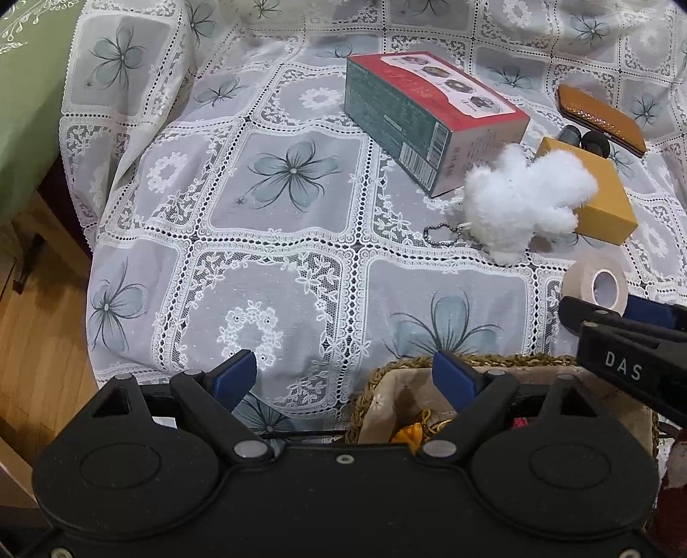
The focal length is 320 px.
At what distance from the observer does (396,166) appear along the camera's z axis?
23.8cm

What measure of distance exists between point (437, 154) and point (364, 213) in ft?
0.21

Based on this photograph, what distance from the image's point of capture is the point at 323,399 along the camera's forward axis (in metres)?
0.18

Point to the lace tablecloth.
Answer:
(275, 240)

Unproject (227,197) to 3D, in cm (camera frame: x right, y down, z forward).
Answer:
(-8.8, -6.1, 22.3)

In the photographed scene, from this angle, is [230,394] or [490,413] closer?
[490,413]

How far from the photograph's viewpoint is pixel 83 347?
2.400 feet

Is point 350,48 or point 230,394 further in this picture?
point 350,48

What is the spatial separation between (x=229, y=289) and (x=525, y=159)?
216 mm

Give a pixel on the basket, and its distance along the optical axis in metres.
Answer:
(399, 369), 0.164 metres

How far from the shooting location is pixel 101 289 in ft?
0.65

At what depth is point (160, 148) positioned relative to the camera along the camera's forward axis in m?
0.25

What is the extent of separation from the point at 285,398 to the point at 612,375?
178mm

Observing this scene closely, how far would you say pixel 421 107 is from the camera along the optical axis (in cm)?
18.6

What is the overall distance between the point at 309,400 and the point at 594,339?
159 mm

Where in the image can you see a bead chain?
[442, 235]

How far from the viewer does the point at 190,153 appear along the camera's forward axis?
24.3 centimetres

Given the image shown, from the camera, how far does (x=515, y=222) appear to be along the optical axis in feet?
0.58

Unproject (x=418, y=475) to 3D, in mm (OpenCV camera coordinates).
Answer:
(14, 37, 51)

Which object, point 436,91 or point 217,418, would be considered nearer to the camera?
point 217,418
